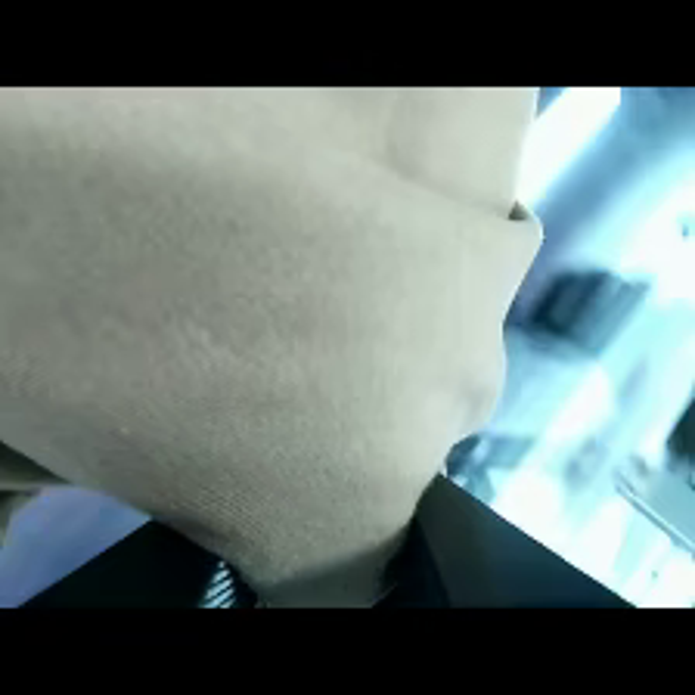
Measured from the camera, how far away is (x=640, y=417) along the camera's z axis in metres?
0.573

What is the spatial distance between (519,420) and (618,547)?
0.216 m

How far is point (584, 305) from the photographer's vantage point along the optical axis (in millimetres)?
481

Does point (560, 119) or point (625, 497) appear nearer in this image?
point (560, 119)

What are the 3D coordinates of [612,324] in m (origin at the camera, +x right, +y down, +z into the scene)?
(0.199, -0.024, 0.514)

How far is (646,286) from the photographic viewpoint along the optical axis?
0.535 m

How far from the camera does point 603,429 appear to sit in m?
0.548

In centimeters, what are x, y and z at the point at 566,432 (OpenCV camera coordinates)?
(16.6, 5.1, 51.1)

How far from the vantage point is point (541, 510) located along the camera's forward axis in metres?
0.513

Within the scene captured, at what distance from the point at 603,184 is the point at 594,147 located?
2.9cm

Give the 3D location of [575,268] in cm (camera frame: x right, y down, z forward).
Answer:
(15.5, -5.6, 45.9)

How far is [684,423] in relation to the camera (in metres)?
0.622

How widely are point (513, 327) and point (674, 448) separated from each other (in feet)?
0.901

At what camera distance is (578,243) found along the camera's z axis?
1.485ft

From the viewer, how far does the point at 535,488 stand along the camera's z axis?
50.2 cm

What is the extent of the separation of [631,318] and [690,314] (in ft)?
0.347

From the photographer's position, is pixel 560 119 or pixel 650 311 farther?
pixel 650 311

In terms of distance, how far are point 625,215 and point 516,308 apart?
11.3cm

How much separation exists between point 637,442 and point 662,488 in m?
0.052

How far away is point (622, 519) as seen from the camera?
0.598 meters
